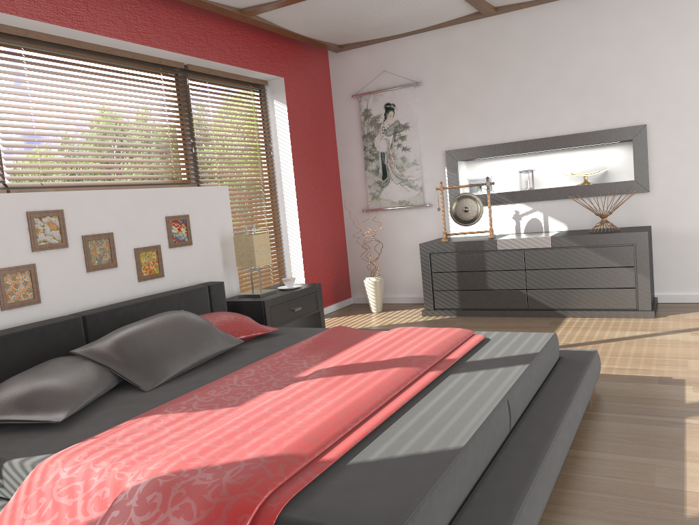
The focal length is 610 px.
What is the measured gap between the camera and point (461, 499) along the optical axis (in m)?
1.59

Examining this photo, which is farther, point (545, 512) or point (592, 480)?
point (592, 480)

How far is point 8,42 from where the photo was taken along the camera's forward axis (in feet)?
10.7

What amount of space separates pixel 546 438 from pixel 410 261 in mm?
3769

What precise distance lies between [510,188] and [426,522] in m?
4.38

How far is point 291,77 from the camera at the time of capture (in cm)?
525

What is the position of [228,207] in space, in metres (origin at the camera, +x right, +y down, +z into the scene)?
(-0.86, -0.39, 4.31)

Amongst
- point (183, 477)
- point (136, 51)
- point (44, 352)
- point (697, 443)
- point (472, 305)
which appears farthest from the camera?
point (472, 305)

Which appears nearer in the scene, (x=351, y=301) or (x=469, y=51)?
(x=469, y=51)

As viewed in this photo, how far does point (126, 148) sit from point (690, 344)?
3633 millimetres

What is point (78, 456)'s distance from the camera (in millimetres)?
1775

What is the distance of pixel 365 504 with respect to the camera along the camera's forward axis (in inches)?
54.8

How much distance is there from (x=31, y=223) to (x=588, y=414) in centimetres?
276

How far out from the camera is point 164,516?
1.43 meters

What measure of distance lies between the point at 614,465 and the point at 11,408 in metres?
2.14

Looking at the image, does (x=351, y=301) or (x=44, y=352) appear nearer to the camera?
(x=44, y=352)

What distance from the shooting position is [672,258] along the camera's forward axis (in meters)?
4.62

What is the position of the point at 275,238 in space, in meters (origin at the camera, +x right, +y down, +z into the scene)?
(-0.65, -0.21, 5.28)

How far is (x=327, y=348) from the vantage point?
2816 millimetres

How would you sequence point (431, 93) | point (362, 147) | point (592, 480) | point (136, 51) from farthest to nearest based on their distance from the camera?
point (362, 147) → point (431, 93) → point (136, 51) → point (592, 480)

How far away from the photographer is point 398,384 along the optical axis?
83.9 inches

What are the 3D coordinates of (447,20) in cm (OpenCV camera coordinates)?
(79, -194, 486)

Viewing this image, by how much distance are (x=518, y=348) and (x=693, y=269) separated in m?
2.73
